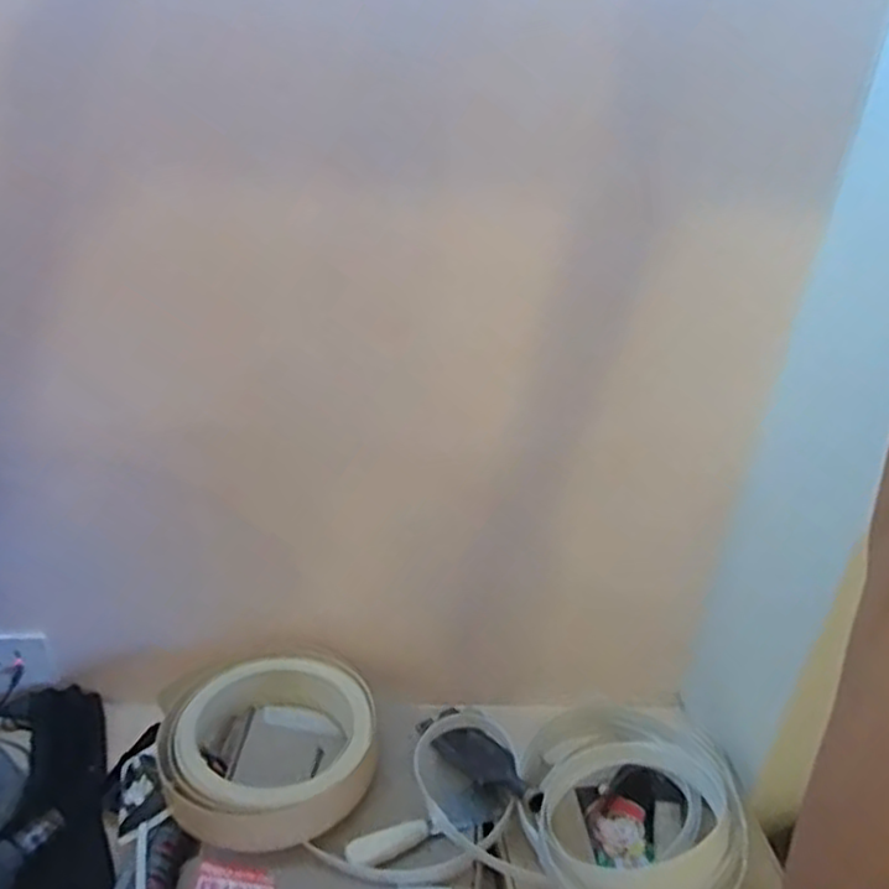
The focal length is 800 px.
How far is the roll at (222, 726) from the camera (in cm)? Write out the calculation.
Edge pixels: (157, 753), (377, 753)
Physical size ≈ 22.7 cm
Size in pixels = 377 − 157 = 220 px
Distance from the camera = focal length × physical size / size in pixels = 800 × 22.7 / 220 = 82.5 cm
